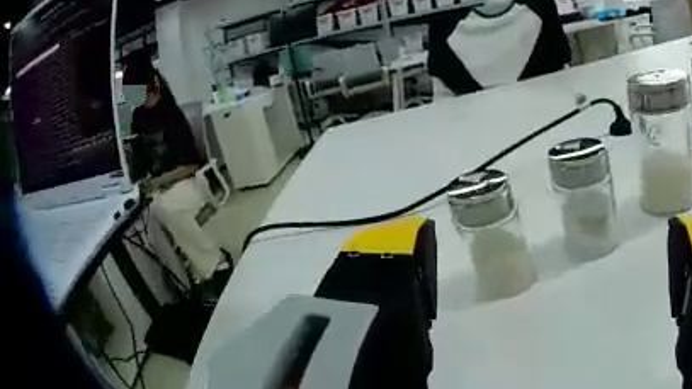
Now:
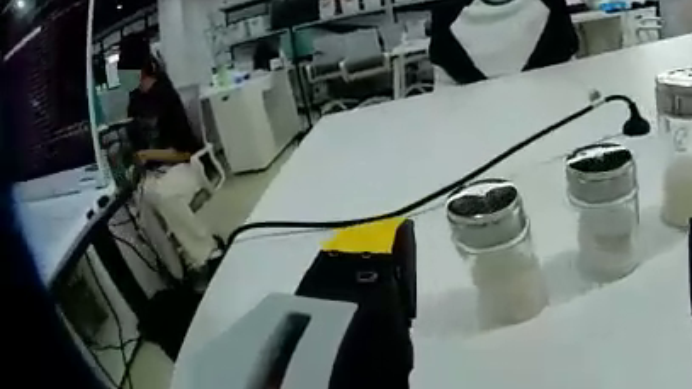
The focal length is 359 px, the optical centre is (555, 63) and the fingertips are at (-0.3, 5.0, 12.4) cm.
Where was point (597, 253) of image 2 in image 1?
[580, 237]
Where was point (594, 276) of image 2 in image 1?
[579, 257]
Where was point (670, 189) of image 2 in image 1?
[647, 179]
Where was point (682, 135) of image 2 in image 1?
[656, 131]
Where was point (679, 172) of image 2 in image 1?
[654, 164]
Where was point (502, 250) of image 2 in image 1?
[494, 229]
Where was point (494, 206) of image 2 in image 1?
[487, 189]
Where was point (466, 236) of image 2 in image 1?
[464, 217]
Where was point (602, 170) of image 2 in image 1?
[578, 158]
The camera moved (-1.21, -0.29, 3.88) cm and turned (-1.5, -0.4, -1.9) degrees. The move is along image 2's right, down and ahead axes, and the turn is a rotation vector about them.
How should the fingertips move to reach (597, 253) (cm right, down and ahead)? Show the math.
In image 1: (580, 237)
Lens distortion: too large to triangulate
Depth ≈ 21.1 cm
Right of the camera ≈ 2.8 cm
Down from the camera ≈ 12.5 cm
From the fingertips = (right, down, depth) - fingertips = (2.8, 12.5, 21.1) - (-0.3, 5.0, 12.4) = (3.1, 7.5, 8.7) cm
Would the fingertips close on that exact spot? no
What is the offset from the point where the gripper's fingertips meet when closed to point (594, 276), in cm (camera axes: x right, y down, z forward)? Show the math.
In image 1: (579, 257)
Lens distortion: too large to triangulate
Depth ≈ 21.7 cm
Right of the camera ≈ 2.7 cm
Down from the camera ≈ 14.8 cm
From the fingertips = (right, down, depth) - fingertips = (2.7, 14.8, 21.7) - (-0.3, 5.0, 12.4) = (3.0, 9.8, 9.3) cm
Would the fingertips close on that exact spot? no
